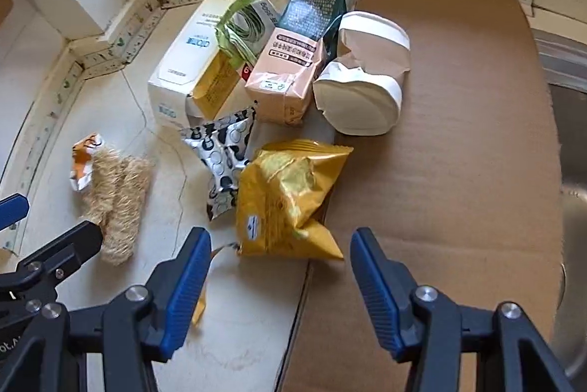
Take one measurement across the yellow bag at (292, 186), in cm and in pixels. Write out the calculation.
Real span ≈ 6.9 cm
Endpoints: (287, 257), (297, 138)
Apparent span = √((297 - 287)² + (257 - 138)²) = 119 px
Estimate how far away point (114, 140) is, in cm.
26.8
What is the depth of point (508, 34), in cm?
19.4
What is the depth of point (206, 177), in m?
0.22
